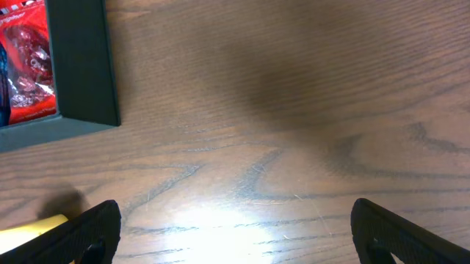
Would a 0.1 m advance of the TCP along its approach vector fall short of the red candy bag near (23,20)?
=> Yes.
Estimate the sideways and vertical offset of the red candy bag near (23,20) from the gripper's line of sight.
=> 0.210 m to the left and 0.073 m up, roughly.
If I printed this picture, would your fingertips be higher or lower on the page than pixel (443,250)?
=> The fingertips are higher in the picture.
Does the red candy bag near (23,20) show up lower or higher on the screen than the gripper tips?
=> In the photo, the red candy bag near (23,20) appears higher than the gripper tips.
